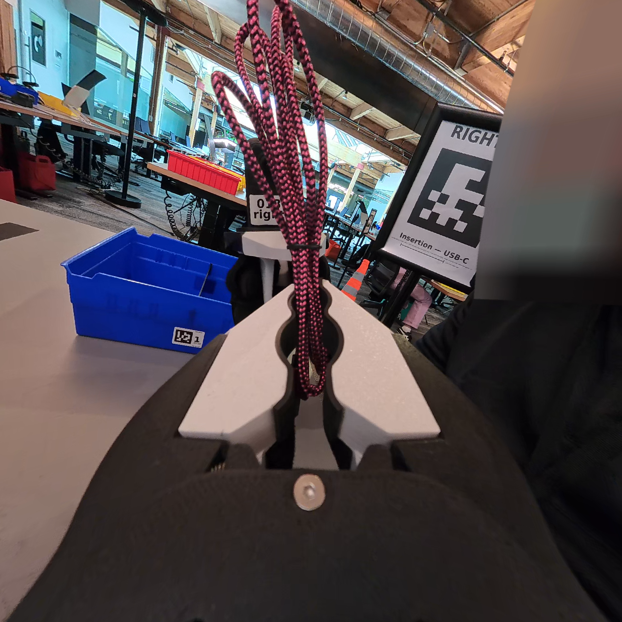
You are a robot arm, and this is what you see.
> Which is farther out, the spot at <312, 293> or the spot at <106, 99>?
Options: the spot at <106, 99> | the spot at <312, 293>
the spot at <106, 99>
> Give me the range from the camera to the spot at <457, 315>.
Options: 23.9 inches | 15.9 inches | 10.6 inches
15.9 inches
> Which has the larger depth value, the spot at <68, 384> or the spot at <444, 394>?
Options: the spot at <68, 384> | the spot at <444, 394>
the spot at <68, 384>
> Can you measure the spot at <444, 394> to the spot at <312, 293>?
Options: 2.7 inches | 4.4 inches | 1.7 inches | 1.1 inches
2.7 inches
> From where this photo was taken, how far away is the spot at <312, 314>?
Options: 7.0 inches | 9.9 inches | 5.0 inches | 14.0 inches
5.0 inches
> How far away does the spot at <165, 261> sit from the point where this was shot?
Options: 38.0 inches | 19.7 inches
19.7 inches
